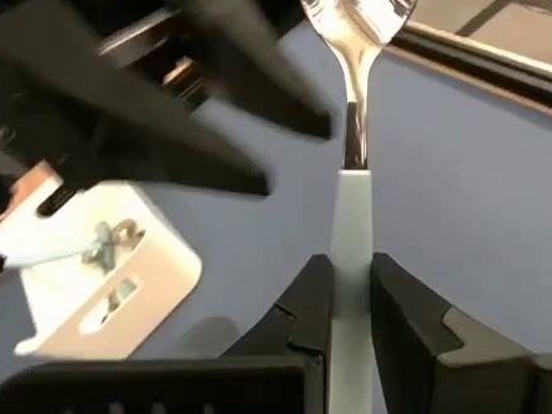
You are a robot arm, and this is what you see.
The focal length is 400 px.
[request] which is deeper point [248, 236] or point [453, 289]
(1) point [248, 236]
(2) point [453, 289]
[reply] (1) point [248, 236]
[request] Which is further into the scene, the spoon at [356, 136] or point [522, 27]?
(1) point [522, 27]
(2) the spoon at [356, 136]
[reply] (1) point [522, 27]
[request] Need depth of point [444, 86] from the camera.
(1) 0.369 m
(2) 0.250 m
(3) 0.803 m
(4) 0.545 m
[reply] (1) 0.369 m
